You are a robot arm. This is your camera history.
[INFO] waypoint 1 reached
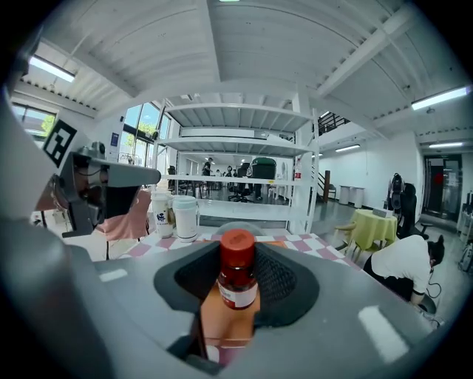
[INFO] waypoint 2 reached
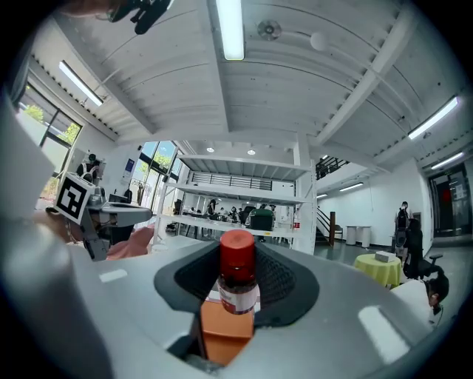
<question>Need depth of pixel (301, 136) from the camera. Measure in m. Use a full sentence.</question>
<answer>Pixel (301, 136) lies at roughly 1.91 metres from the camera.</answer>
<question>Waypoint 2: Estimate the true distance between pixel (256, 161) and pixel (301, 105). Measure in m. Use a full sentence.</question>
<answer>In the real scene, pixel (256, 161) and pixel (301, 105) are separated by 1.24 metres, point to point.</answer>
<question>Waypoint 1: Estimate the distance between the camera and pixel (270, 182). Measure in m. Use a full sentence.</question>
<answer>The range from the camera to pixel (270, 182) is 1.15 metres.</answer>
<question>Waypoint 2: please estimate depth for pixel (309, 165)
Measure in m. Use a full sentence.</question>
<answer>Pixel (309, 165) appears at a camera distance of 1.77 metres.</answer>
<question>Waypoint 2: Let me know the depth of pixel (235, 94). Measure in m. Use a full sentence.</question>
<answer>The photo places pixel (235, 94) at a depth of 1.40 metres.</answer>
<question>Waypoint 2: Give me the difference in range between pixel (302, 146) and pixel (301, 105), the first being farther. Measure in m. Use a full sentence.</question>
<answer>Subtracting the depth of pixel (301, 105) from that of pixel (302, 146) gives 0.48 metres.</answer>
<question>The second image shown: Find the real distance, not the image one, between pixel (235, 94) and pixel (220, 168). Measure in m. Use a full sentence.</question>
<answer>The estimated distance from pixel (220, 168) to pixel (235, 94) is 1.18 metres.</answer>
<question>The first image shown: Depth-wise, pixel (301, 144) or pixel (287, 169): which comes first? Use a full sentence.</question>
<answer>Comparing pixel (301, 144) and pixel (287, 169), the smaller distance from the camera belongs to pixel (301, 144).</answer>
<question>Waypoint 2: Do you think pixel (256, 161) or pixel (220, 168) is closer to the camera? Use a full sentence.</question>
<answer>Comparing how far pixel (256, 161) and pixel (220, 168) are from the camera, the nearer is pixel (256, 161).</answer>
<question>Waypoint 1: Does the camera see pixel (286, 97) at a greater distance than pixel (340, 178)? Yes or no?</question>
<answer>no</answer>
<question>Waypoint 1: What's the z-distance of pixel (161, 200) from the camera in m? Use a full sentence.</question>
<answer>From where the picture was taken, pixel (161, 200) is about 0.37 metres away.</answer>
